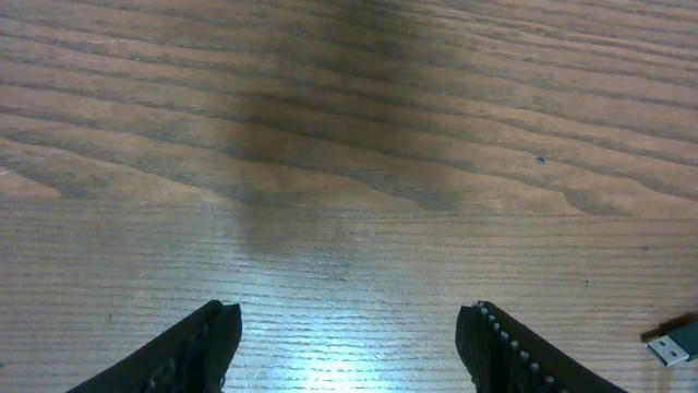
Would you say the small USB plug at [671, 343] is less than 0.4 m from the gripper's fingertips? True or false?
True.

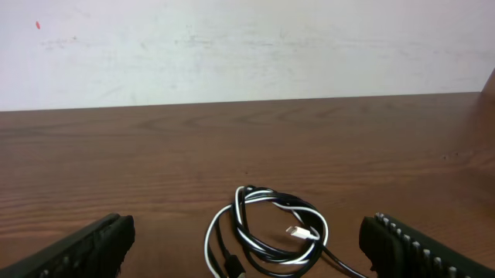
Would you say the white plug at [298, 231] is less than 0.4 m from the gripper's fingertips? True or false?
True.

